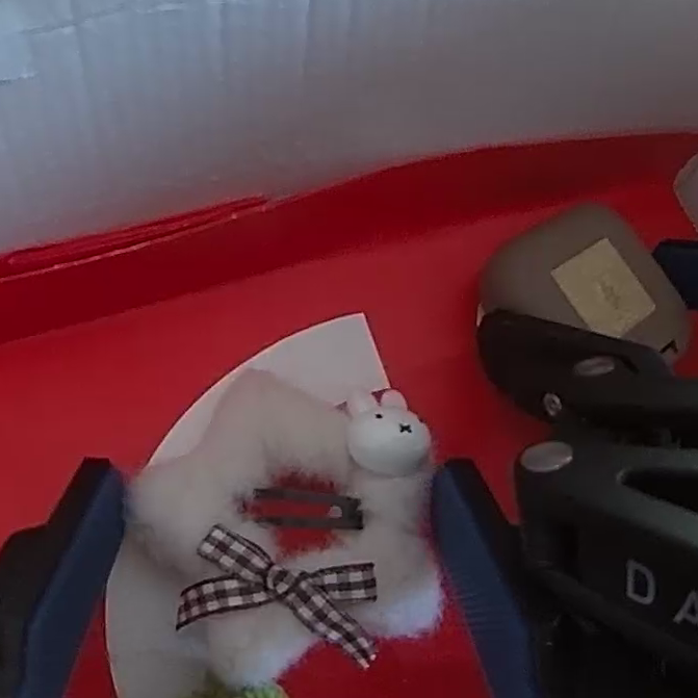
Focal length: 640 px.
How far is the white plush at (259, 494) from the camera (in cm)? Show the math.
Actual span ~ 5.5 cm
Opposite edges: (137, 477), (426, 519)
Span in the image = sqrt((426 - 137)**2 + (519 - 477)**2) = 292 px
Depth = focal length * actual span / span in the image = 640 * 5.5 / 292 = 12.1 cm
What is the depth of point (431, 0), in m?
0.104
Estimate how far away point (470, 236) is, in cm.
16.0
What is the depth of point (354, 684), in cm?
11.2
